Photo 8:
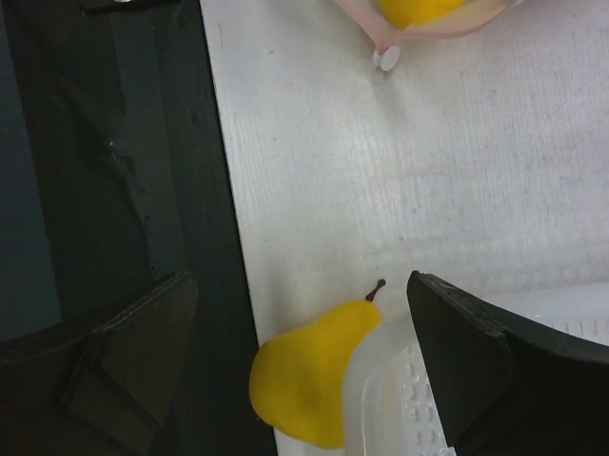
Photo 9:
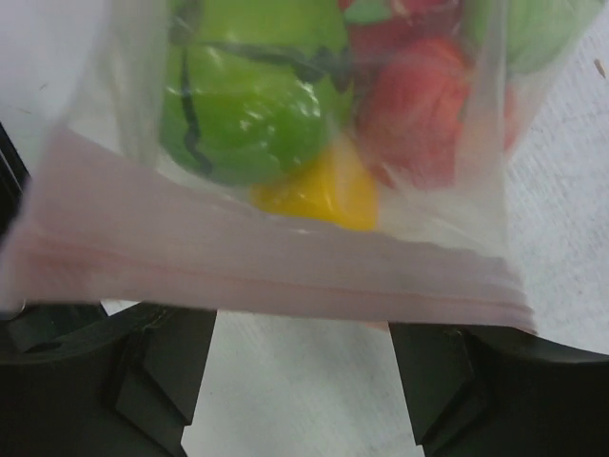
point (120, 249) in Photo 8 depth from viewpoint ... 25.6 cm.
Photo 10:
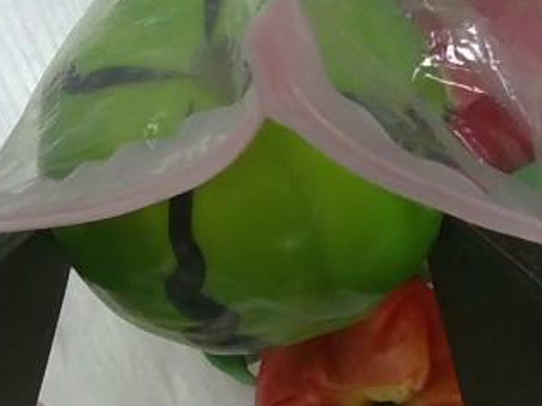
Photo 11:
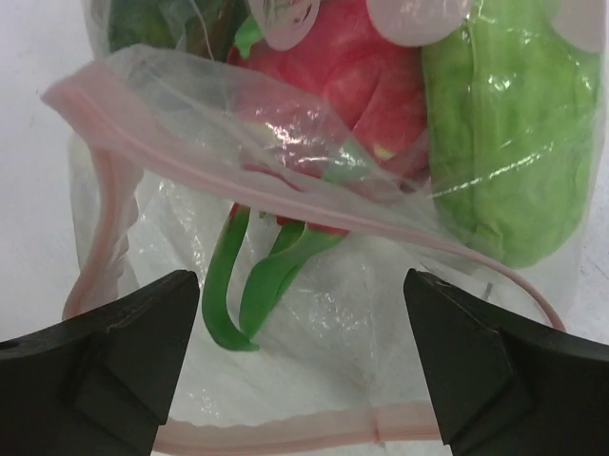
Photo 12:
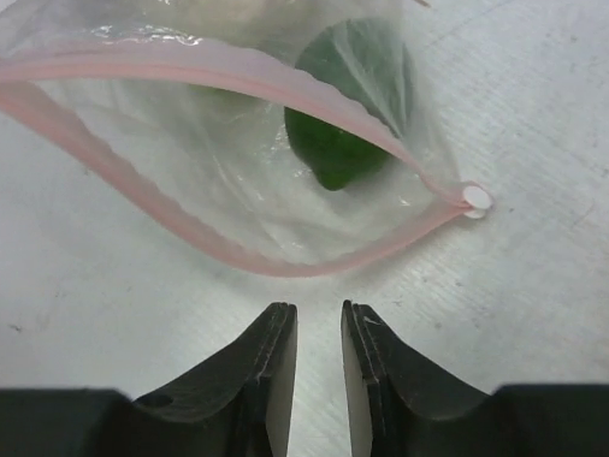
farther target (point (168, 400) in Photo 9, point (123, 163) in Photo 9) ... Point (123, 163) in Photo 9.
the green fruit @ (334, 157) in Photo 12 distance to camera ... 23.4 cm.
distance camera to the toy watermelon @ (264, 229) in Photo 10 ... 10.8 cm.
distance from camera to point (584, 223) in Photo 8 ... 24.5 cm.
